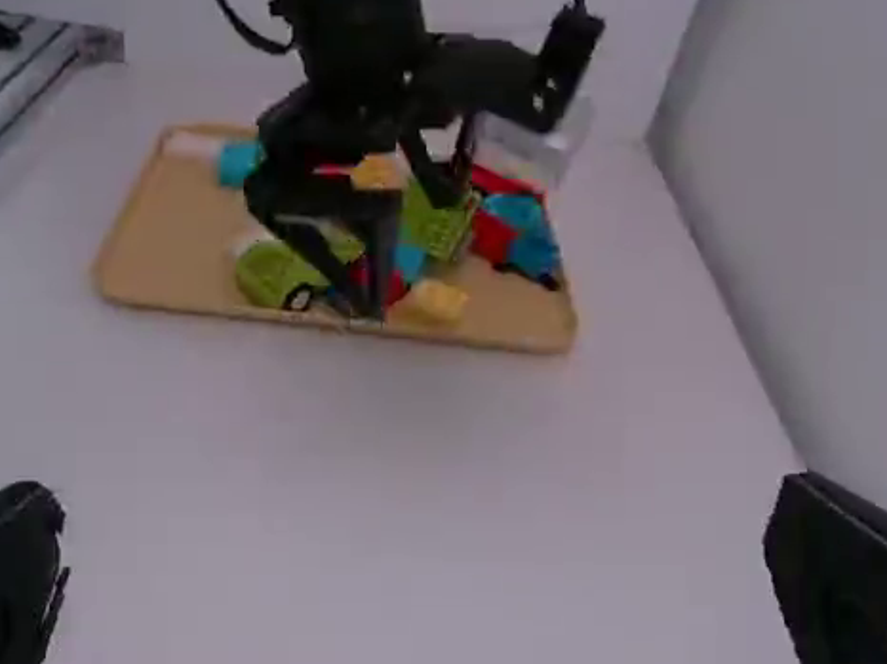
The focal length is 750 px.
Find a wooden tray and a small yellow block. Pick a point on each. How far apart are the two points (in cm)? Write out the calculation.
Wooden tray: at (168, 248), depth ≈ 60.1 cm
Small yellow block: at (438, 301), depth ≈ 57.6 cm
Gap in the image plane ≈ 22.1 cm
Depth gap = 60.1 - 57.6 = 2.5 cm
Total distance = √(gap in the image plane² + depth gap²) = √(22.1² + 2.5²) = 22.2 cm
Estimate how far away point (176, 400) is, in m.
0.486
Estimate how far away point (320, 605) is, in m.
0.396
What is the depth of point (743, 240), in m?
0.691
